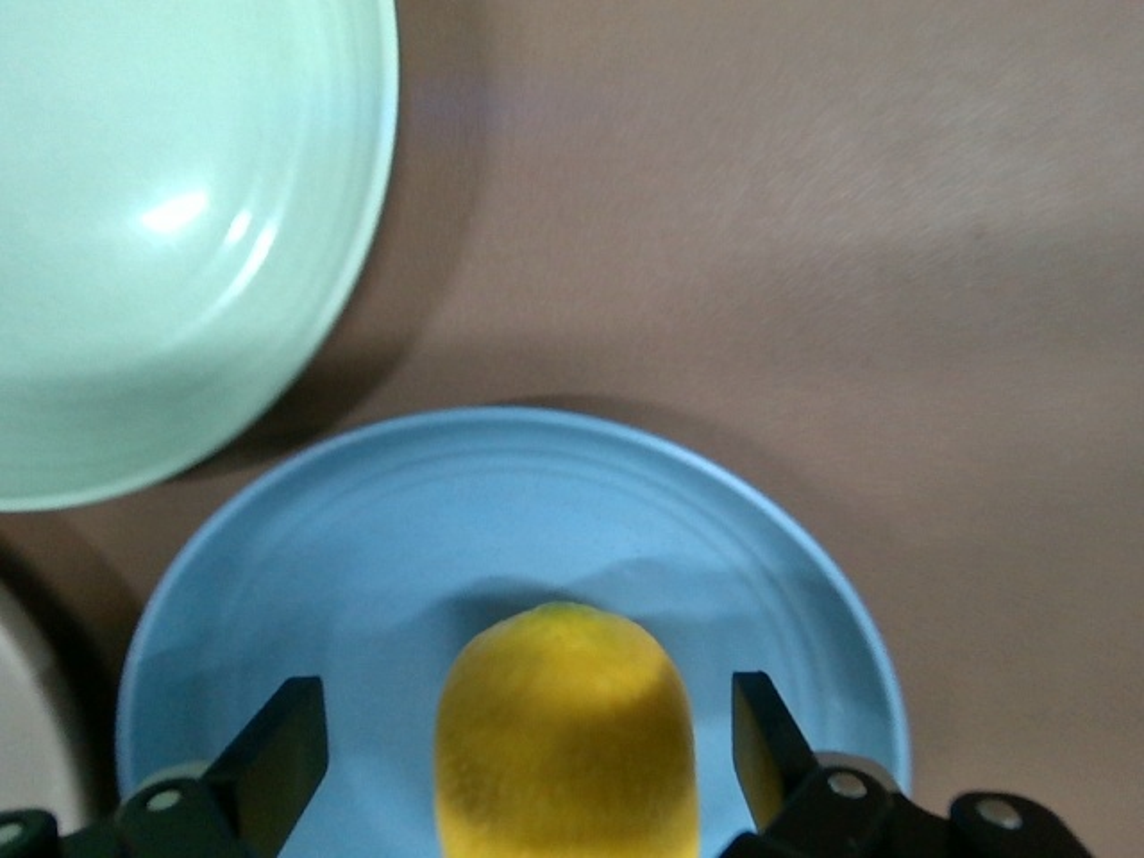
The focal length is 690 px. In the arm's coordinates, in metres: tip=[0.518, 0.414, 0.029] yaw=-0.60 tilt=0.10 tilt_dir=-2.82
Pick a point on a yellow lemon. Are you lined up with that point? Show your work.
Yellow lemon: pixel (565, 733)
Spot straight below the gripper: (530, 683)
Error right in the picture ~ 0.009 m
Error up in the picture ~ 0.004 m
Picture right, in the arm's axes = (cos(yaw), sin(yaw)) = (cos(-0.60), sin(-0.60)) = (0.825, -0.565)
Picture up, in the arm's axes = (-sin(yaw), cos(yaw)) = (0.565, 0.825)
Move = error right * picture right + error up * picture up = 0.009 * (0.825, -0.565) + 0.004 * (0.565, 0.825) = (0.010, -0.002) m
Target = tip + move = (0.518, 0.414) + (0.010, -0.002) = (0.528, 0.412) m
Distance to move = sqrt(0.010**2 + (-0.002)**2) = 0.010 m
Lined up (within 0.02 m)? 0.010 < 0.02, so yes
